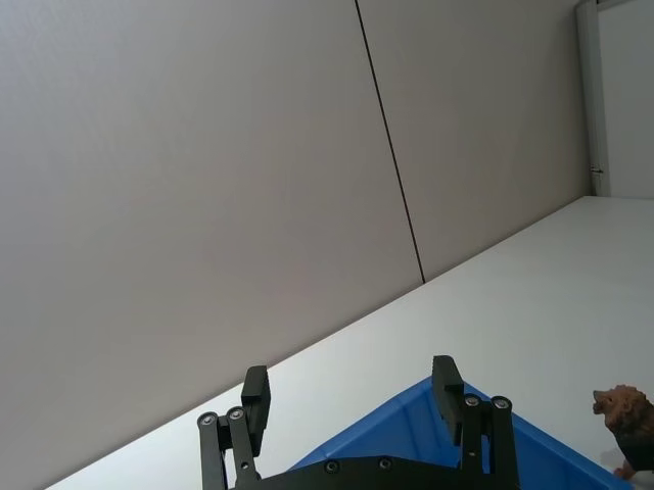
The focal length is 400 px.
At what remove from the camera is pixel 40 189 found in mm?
407

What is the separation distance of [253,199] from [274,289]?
123 millimetres

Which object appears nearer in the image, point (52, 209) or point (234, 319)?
point (52, 209)

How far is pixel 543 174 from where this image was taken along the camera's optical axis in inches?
29.45

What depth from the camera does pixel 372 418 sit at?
1.032 feet

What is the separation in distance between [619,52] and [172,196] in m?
0.742

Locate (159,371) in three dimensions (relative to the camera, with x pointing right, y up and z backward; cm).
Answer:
(-20.5, -16.1, -48.6)

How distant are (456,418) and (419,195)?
50.5 centimetres

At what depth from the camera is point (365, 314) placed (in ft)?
2.017

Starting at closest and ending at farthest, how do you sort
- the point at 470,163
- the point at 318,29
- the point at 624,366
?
the point at 624,366, the point at 318,29, the point at 470,163

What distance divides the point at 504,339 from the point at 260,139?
0.381m

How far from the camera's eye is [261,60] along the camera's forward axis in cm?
48.9

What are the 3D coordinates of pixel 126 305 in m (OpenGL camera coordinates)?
(-0.232, -0.077, -0.459)

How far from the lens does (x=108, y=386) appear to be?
462mm

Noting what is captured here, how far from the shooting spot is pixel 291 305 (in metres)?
0.556

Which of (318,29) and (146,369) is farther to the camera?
(318,29)

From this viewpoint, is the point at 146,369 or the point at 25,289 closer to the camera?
the point at 25,289

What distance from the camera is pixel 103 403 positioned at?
1.516ft

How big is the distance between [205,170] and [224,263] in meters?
0.116

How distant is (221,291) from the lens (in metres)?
0.508

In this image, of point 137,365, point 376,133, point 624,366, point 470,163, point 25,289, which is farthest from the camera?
point 470,163

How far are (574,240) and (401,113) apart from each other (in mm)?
349

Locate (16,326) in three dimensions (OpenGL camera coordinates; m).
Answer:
(-0.323, -0.091, -0.413)
